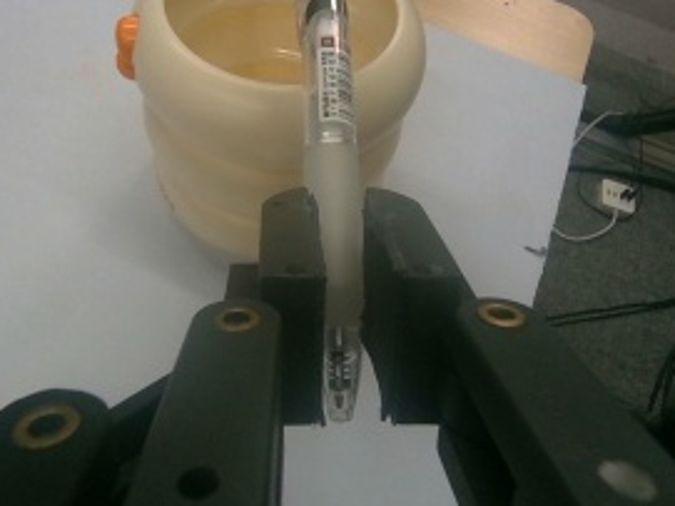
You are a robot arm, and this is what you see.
Which of the two, the cream ribbed cup at pixel column 277, row 88 or point column 392, row 372, is further from the camera? -> The cream ribbed cup at pixel column 277, row 88.
Which of the two, point column 193, row 292 or point column 611, row 158, is further from the camera? -> Point column 611, row 158.
Which of the two, point column 481, row 120 or point column 359, row 128, is further from the camera? -> Point column 481, row 120.
Which of the two, point column 232, row 392 or point column 439, row 76, is further from the camera? -> Point column 439, row 76.
What is the distance between the cream ribbed cup at pixel column 277, row 88 and point column 439, row 76, measured point to point? Roughly is fine. Spell it out. -> Seven inches.
What is the distance between point column 232, row 392 and point column 611, row 158, measured point to point? Roughly is fine. Spell it out. -> Fifty-four inches.
